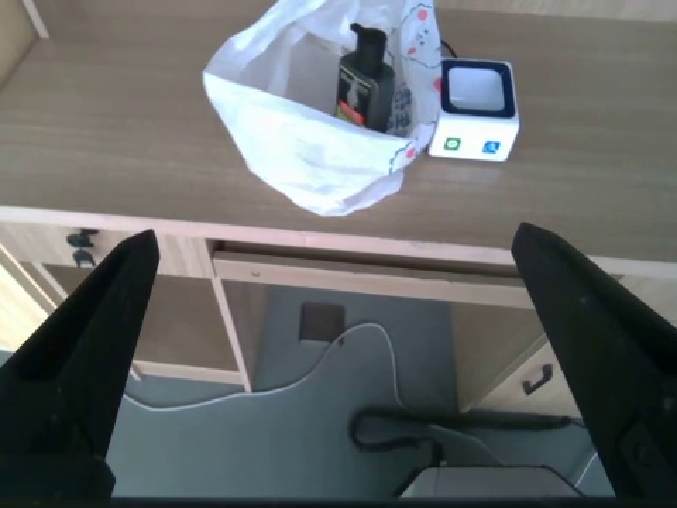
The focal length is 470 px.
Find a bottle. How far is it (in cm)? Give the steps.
Position in the image: (367, 75)
Edges: (338, 74), (392, 80)
Size in pixels = √((392 - 338)² + (80 - 74)²) = 54 px
Real size ≈ 6.2 cm
Distance = focal length · real size / size in pixels = 470 · 6.2 / 54 = 54.0 cm
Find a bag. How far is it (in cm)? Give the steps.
Position in the image: (333, 162)
Edges: (215, 107), (439, 107)
Size in pixels = 439 - 215 = 224 px
Real size ≈ 24.2 cm
Distance = focal length · real size / size in pixels = 470 · 24.2 / 224 = 50.8 cm
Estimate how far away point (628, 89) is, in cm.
65.5
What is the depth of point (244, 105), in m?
0.461
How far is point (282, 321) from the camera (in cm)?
122.8
